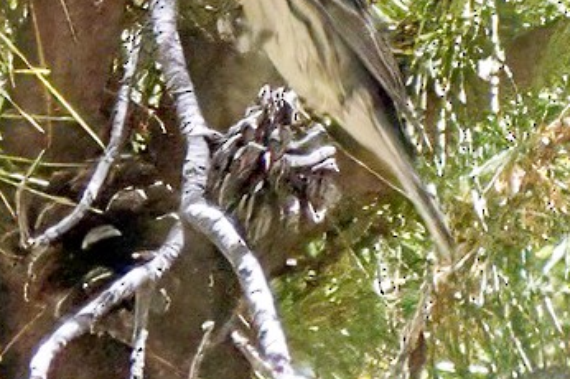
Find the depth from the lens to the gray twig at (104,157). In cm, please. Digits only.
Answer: 60.3
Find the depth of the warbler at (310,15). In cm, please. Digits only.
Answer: 61.4
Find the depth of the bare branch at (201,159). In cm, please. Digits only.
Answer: 58.3
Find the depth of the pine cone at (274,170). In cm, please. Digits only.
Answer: 62.1
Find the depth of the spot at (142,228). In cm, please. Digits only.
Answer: 64.6
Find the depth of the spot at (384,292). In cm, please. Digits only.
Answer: 68.4
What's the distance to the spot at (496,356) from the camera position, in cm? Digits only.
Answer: 66.2
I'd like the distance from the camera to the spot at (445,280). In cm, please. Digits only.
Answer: 66.2
